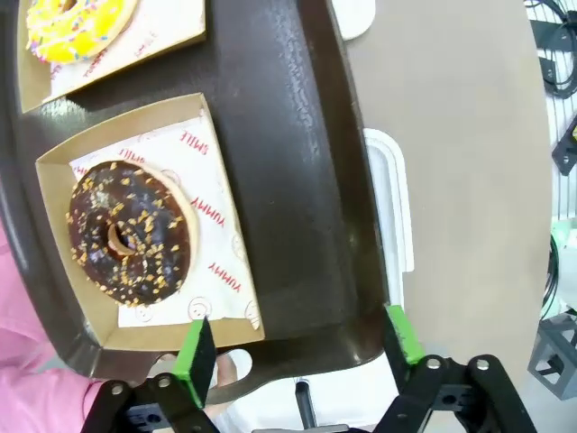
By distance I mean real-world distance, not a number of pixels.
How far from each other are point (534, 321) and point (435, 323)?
20.7 cm

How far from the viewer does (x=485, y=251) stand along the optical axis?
40.0 cm

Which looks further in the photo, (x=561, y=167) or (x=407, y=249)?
(x=561, y=167)

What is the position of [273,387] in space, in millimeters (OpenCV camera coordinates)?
(-23, 264, 472)

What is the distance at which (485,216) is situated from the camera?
388 millimetres

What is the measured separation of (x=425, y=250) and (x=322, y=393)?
272 millimetres

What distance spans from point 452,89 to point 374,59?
106 mm

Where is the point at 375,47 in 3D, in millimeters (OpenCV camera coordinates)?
(105, -209, 344)

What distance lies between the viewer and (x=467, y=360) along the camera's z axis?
0.447m

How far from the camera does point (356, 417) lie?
46.8 centimetres

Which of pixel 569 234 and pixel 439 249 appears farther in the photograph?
pixel 569 234

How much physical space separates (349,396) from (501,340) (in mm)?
272

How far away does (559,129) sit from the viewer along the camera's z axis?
47.4 centimetres

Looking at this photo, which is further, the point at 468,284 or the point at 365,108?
the point at 468,284

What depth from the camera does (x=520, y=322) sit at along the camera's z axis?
1.402 ft

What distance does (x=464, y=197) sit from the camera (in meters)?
0.383

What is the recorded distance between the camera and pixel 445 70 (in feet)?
1.129
